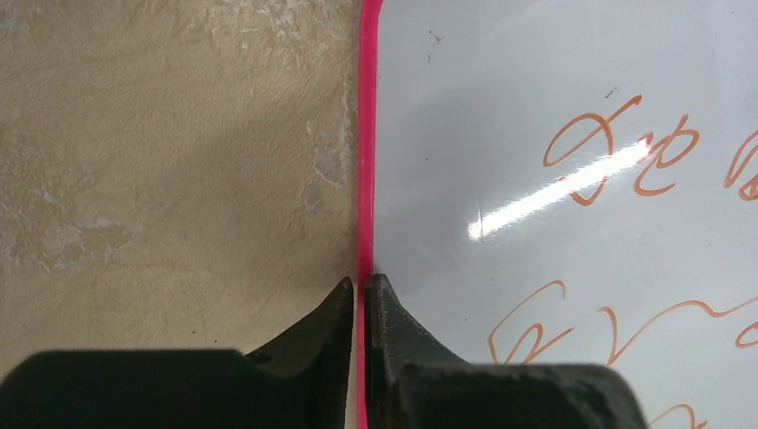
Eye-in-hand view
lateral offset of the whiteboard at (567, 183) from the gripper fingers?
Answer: right 7.7 cm
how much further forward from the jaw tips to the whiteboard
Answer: 2.5 cm
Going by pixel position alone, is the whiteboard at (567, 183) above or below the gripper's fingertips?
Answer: above
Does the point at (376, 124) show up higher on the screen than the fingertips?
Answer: yes
